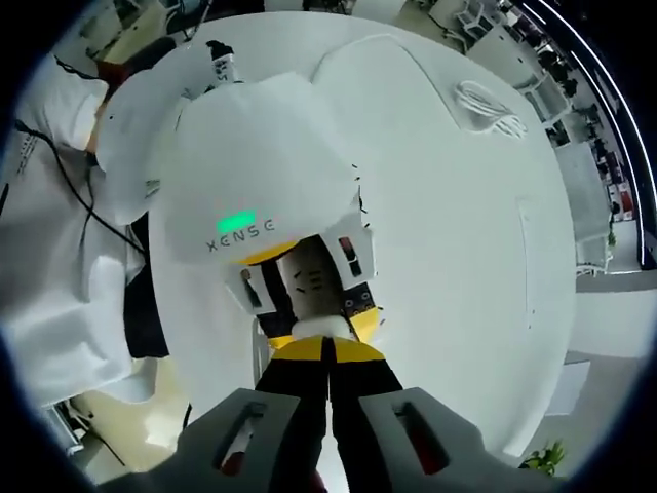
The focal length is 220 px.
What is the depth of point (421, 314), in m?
0.229
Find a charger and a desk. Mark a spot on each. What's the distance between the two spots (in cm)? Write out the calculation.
Charger: at (321, 326), depth: about 12.9 cm
Desk: at (462, 226), depth: about 25.5 cm
Offset across the image: about 20.0 cm
Depth offset = 25.5 - 12.9 = 12.6 cm
Distance = sqrt(offset across the image^2 + depth offset^2) = sqrt(20.0^2 + 12.6^2) = 23.6 cm
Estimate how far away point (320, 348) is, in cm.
9.9
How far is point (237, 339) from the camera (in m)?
0.185
